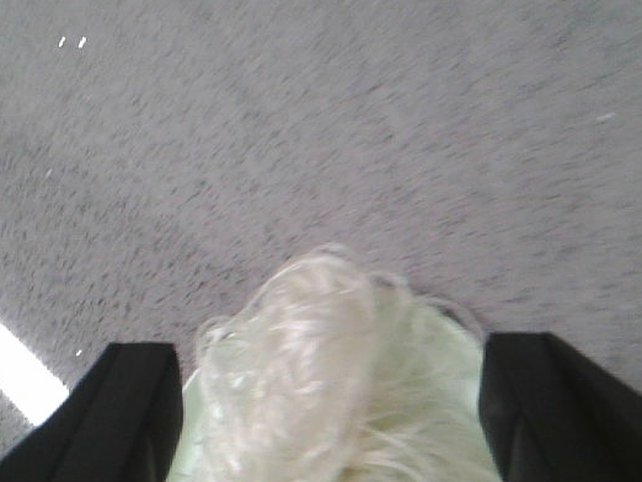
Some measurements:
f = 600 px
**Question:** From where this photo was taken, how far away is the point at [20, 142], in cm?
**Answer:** The point at [20, 142] has a depth from the camera of 51.2 cm.

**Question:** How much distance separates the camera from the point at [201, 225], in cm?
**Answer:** Relative to the camera, the point at [201, 225] sits at a depth of 40.2 cm.

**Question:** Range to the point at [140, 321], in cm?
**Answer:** Along the camera's viewing axis, the point at [140, 321] is 37.8 cm out.

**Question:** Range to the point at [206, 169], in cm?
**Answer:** The point at [206, 169] sits 42.7 cm from the camera.

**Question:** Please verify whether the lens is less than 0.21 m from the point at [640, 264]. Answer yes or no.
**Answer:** No

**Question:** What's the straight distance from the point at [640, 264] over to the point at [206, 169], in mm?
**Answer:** Taking depth into account, the point at [640, 264] and the point at [206, 169] are 276 mm apart.

